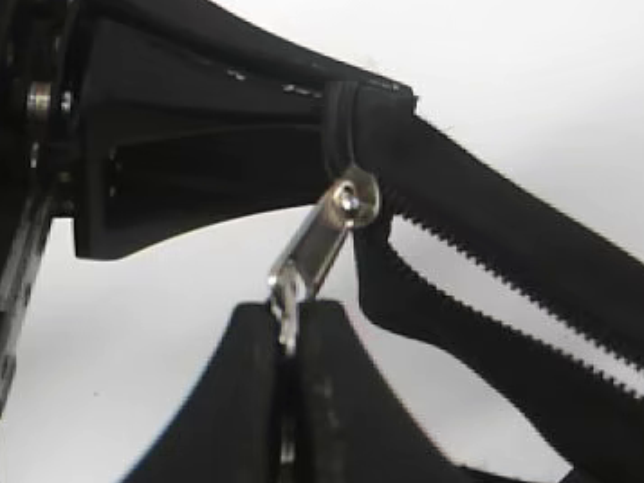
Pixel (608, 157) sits 365 mm from the camera.
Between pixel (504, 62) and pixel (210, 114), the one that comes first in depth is pixel (210, 114).
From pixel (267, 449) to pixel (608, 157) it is 310 mm.
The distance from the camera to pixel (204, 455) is 83 mm.
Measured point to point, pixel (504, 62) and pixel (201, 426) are 354 mm apart.
